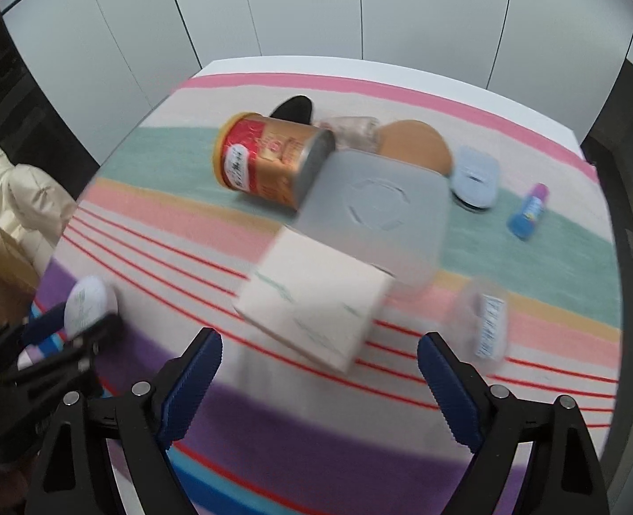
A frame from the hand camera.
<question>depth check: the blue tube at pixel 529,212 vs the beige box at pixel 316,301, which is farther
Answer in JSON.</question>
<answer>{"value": "blue tube"}</answer>
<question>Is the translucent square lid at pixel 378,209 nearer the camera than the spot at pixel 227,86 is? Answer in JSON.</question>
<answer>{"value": true}</answer>
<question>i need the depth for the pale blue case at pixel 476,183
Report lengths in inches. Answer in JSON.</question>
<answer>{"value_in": 6.6}</answer>
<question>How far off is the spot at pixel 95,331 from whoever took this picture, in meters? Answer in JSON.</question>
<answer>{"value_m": 0.123}</answer>
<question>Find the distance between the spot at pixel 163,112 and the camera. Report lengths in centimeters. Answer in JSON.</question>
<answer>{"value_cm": 27.2}</answer>
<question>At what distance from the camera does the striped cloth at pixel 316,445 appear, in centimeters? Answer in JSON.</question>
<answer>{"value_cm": 11.9}</answer>
